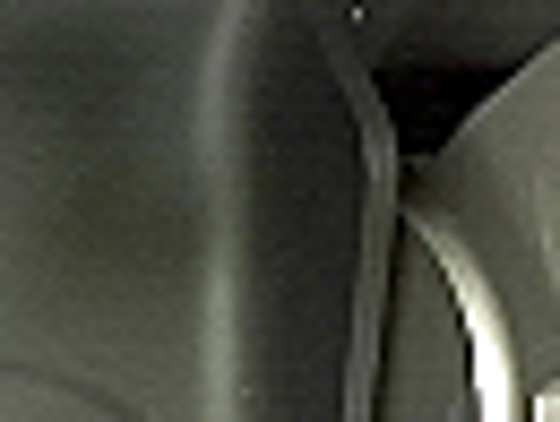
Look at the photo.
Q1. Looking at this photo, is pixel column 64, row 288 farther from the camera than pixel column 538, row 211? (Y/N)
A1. Y.

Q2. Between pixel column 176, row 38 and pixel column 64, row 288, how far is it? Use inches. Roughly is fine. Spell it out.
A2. Three inches.

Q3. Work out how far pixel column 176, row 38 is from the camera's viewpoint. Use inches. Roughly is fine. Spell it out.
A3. Nine inches.

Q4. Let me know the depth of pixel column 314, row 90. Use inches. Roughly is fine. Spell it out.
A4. Nine inches.

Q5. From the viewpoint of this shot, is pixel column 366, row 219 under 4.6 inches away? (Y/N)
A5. N.

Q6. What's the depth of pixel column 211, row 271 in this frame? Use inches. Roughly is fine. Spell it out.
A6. Ten inches.

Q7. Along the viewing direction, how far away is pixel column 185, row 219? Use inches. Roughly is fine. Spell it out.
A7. Ten inches.

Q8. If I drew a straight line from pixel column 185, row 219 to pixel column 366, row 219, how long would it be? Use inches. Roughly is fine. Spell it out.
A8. Two inches.

